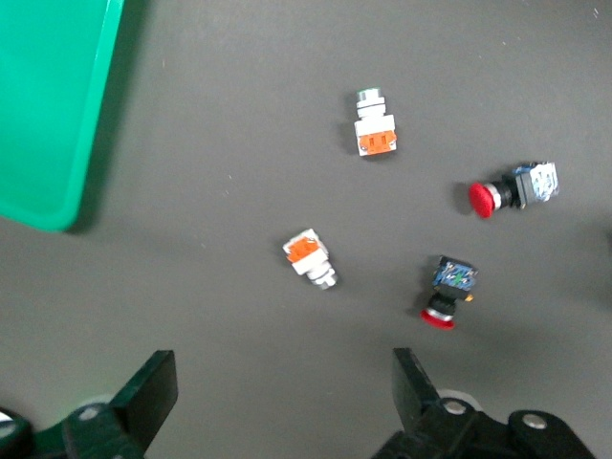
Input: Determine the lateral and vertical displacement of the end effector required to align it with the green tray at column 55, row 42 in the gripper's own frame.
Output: The gripper should go 24.9 centimeters to the left and 23.8 centimeters up.
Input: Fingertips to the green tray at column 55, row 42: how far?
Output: About 41.6 centimeters straight-line.
